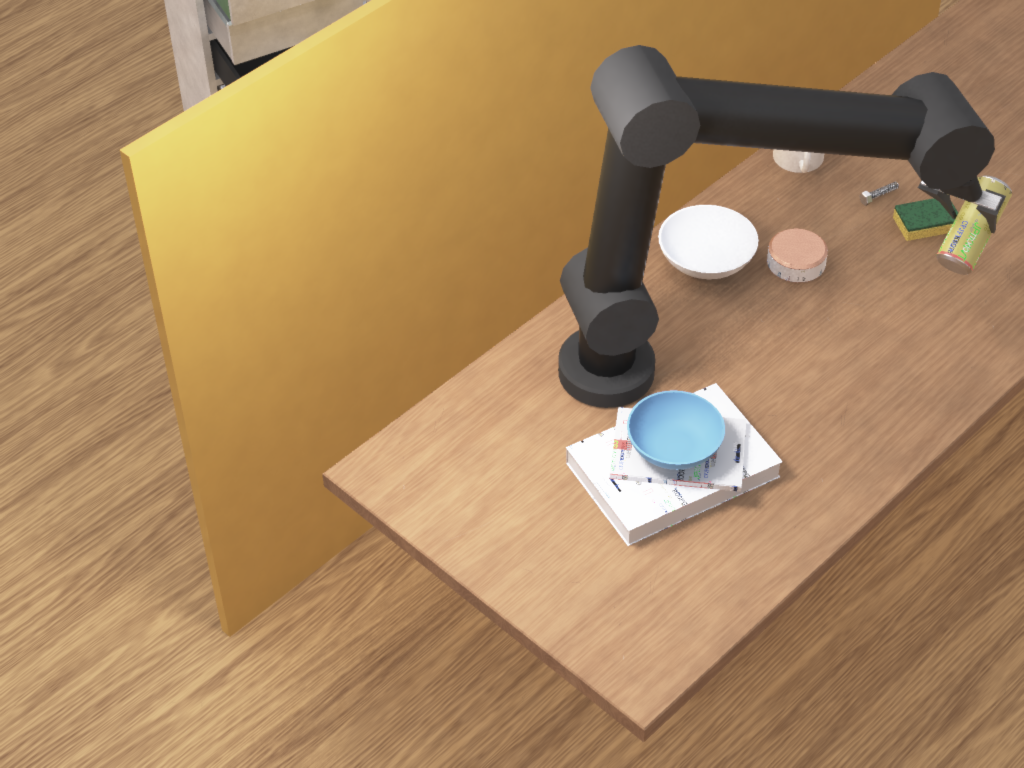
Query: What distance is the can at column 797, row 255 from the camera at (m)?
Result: 2.75 metres
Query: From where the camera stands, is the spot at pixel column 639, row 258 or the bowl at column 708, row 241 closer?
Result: the spot at pixel column 639, row 258
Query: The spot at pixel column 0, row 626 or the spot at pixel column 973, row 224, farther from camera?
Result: the spot at pixel column 0, row 626
